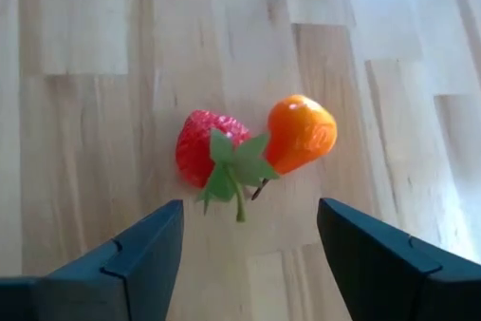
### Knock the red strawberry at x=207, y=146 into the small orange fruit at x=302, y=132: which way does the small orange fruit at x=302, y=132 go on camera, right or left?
right

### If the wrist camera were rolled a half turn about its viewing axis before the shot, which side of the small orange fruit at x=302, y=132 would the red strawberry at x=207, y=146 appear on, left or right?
right

